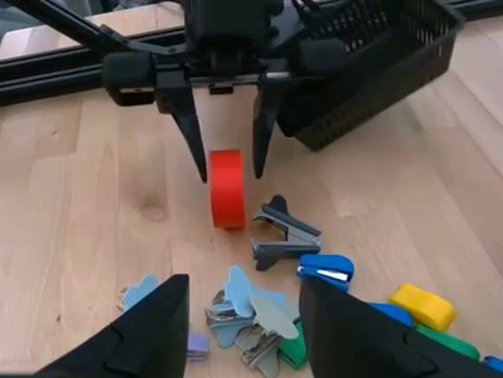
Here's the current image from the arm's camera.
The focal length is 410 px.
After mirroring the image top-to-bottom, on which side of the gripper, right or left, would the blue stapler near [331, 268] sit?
right
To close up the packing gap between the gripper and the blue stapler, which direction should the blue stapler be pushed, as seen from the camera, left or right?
left
